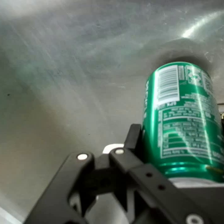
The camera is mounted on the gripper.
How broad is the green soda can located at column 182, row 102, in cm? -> The real-world width of the green soda can located at column 182, row 102 is close to 5.3 centimetres.
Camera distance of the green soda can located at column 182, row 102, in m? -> The green soda can located at column 182, row 102 appears at a camera distance of 0.146 metres.
